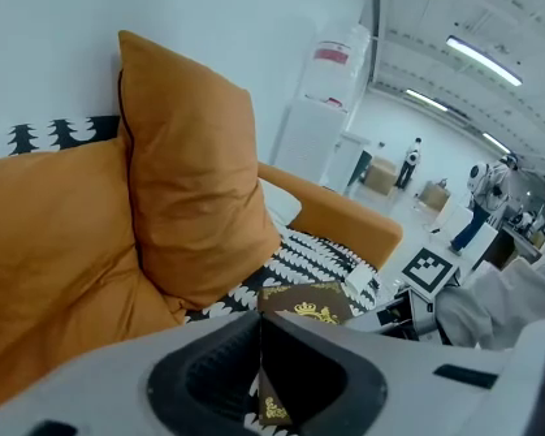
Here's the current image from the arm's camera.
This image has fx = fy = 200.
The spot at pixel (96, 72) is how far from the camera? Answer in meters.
about 0.225 meters
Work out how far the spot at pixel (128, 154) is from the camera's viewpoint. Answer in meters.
about 0.271 meters
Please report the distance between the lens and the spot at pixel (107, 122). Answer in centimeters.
about 27.3 centimeters
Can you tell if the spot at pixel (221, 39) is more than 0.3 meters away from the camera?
yes
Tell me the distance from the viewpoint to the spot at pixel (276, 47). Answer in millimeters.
about 654 millimeters
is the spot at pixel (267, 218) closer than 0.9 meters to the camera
yes
